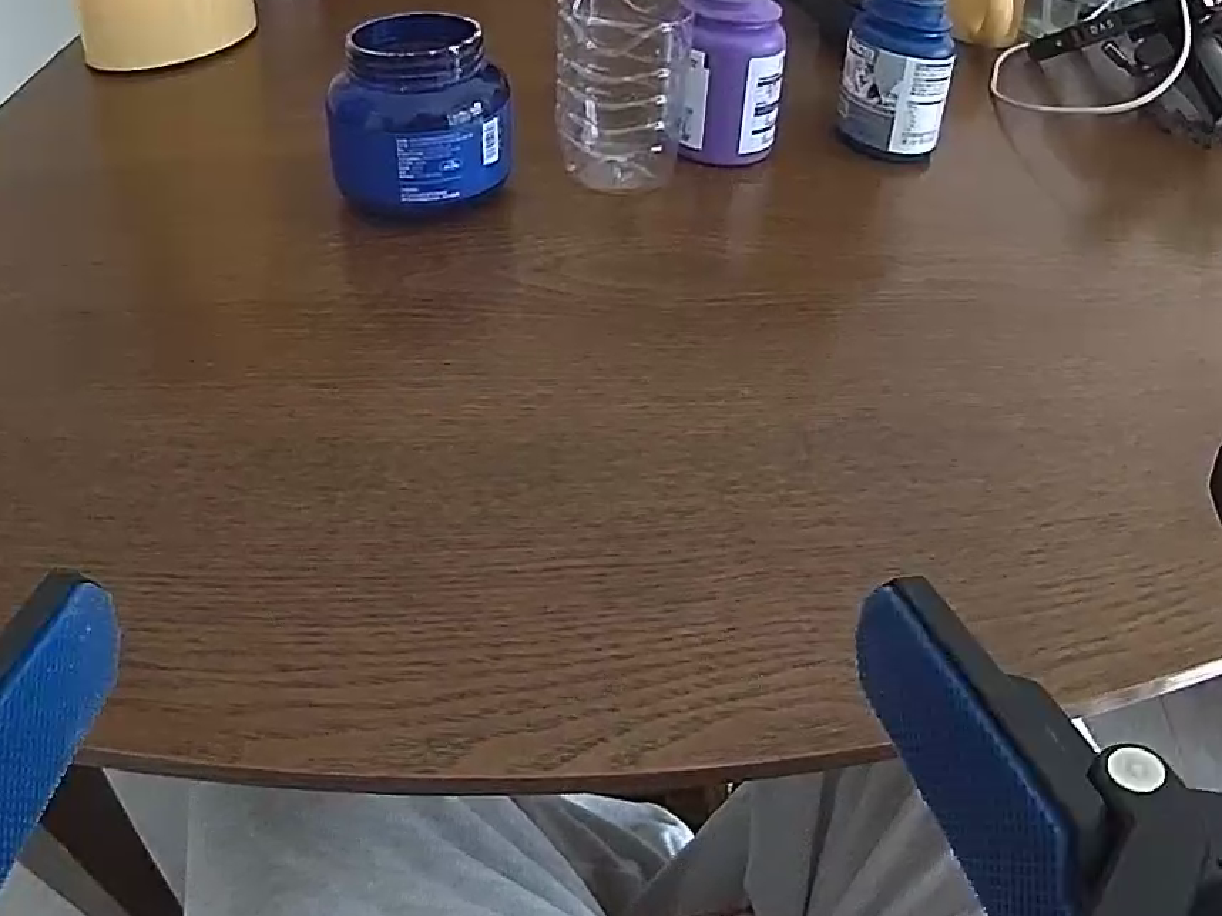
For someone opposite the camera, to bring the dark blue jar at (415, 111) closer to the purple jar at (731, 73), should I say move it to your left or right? Left.
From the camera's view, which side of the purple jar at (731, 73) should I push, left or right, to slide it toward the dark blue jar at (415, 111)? Right.
